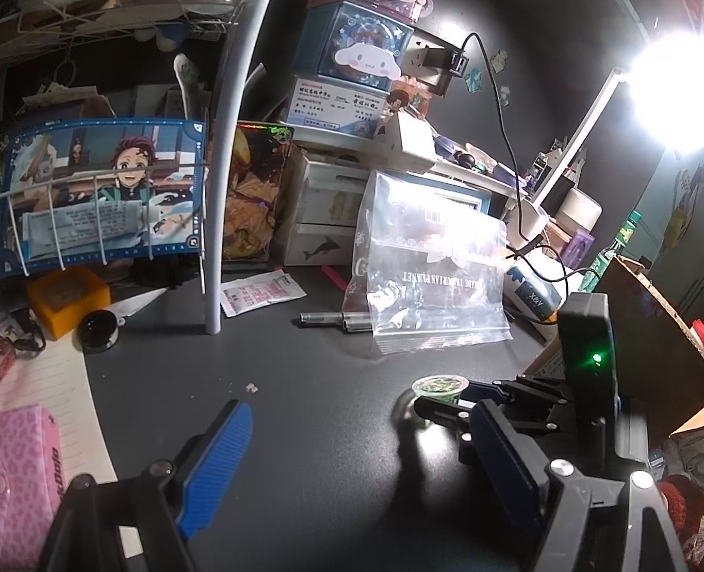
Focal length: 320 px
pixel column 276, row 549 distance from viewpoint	13.4 cm
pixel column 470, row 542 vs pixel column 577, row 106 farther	Pixel column 577, row 106
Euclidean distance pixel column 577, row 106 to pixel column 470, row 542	83.1 cm
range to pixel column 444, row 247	33.6 cm
